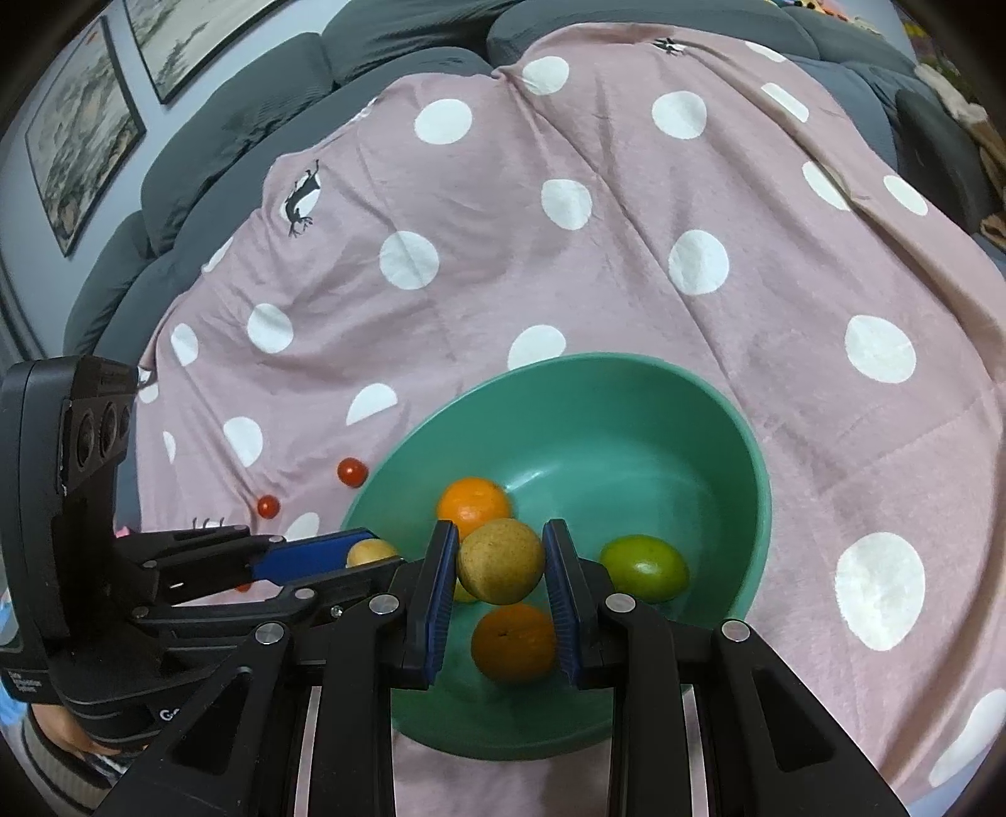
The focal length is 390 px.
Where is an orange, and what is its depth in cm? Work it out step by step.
Location: (473, 500)
Edge pixels: (440, 519), (502, 489)
Size in pixels = sqrt((502 - 440)^2 + (519 - 489)^2) = 69 px
Real size ≈ 4.2 cm
Depth = focal length * real size / size in pixels = 390 * 4.2 / 69 = 23.7 cm
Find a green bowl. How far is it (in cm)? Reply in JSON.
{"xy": [605, 444], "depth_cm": 23.8}
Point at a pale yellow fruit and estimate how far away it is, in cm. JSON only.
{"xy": [501, 560], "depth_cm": 10.5}
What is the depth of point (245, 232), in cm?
39.9
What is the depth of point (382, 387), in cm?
45.6
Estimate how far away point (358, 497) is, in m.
0.211
